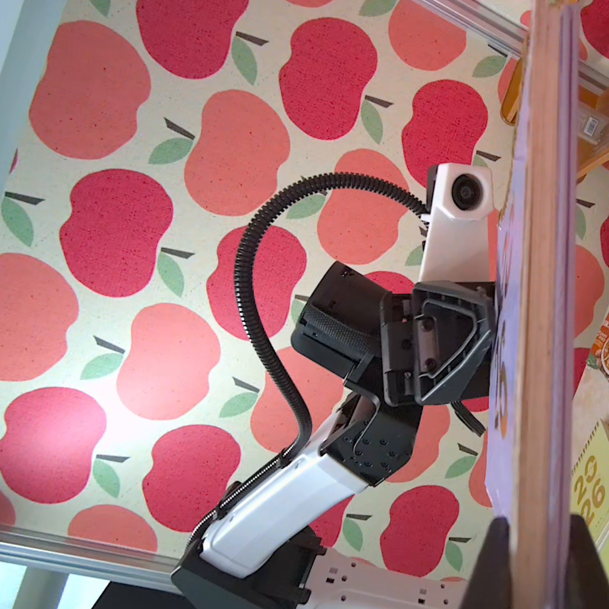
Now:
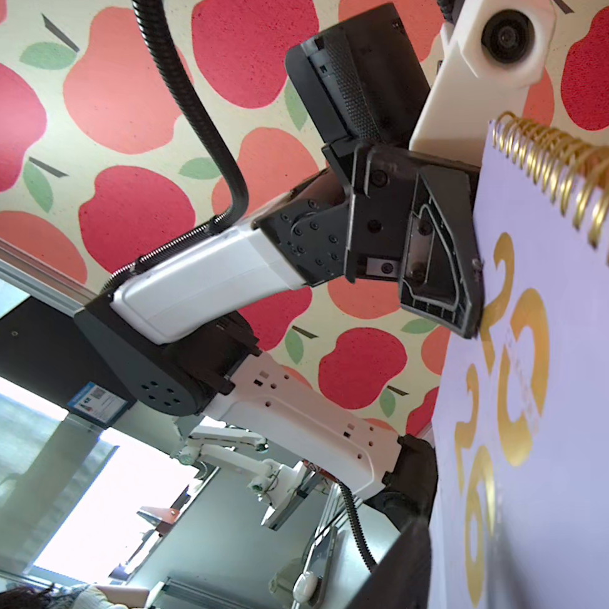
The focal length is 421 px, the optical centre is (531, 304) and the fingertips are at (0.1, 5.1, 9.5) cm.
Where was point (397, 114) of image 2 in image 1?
[379, 319]
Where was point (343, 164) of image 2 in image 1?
[363, 384]
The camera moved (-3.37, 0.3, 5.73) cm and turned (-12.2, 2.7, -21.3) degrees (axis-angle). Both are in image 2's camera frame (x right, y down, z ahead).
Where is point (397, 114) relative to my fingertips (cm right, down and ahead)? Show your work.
In image 1: (379, 319)
Lens distortion: small, but non-square pixels can throw off triangulation
Estimated depth ≈ 22.6 cm
Right of the camera ≈ -7.2 cm
Down from the camera ≈ -9.5 cm
Offset = (right, down, depth) − fingertips = (-7.2, -9.5, 22.6) − (0.1, 5.1, 9.5) = (-7.3, -14.6, 13.1) cm
Between the fingers? no
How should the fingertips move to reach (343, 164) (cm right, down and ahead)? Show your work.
In image 1: (363, 384)
Lens distortion: small, but non-square pixels can throw off triangulation
Estimated depth ≈ 23.7 cm
Right of the camera ≈ -10.6 cm
Down from the camera ≈ -7.4 cm
Offset = (right, down, depth) − fingertips = (-10.6, -7.4, 23.7) − (0.1, 5.1, 9.5) = (-10.7, -12.5, 14.2) cm
Between the fingers? no
